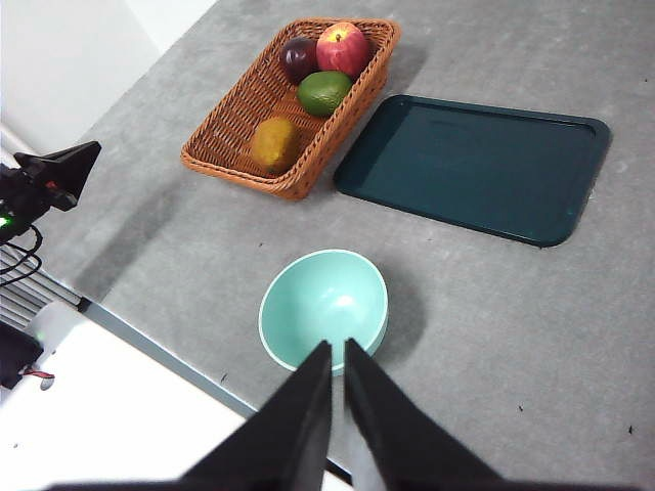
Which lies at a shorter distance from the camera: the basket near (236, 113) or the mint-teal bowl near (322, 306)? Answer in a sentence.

The mint-teal bowl is closest.

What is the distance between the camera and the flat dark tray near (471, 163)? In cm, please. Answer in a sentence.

It's roughly 50.3 centimeters from the lens.

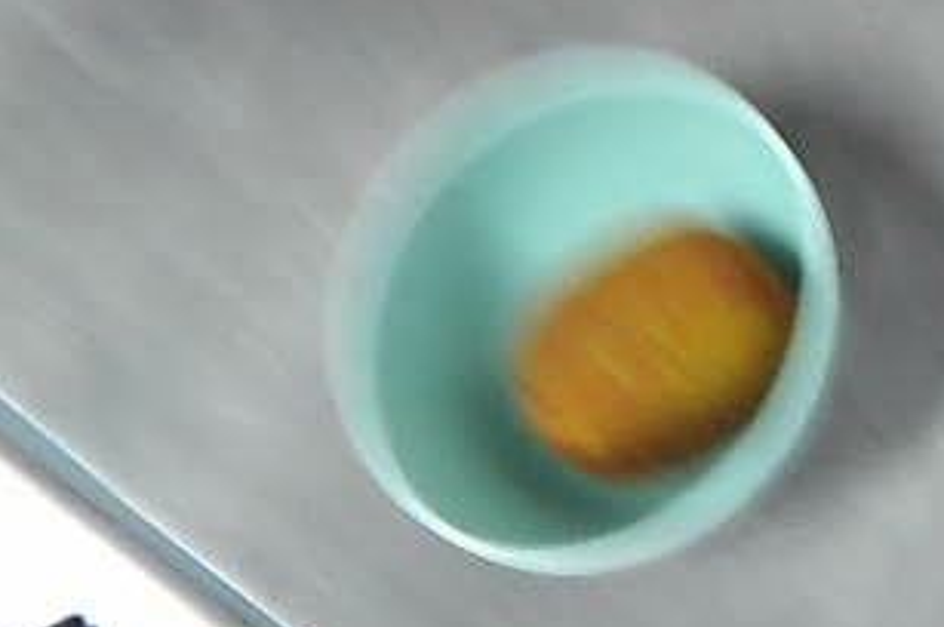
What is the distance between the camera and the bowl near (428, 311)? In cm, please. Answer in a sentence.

It's roughly 34.6 centimeters from the lens.

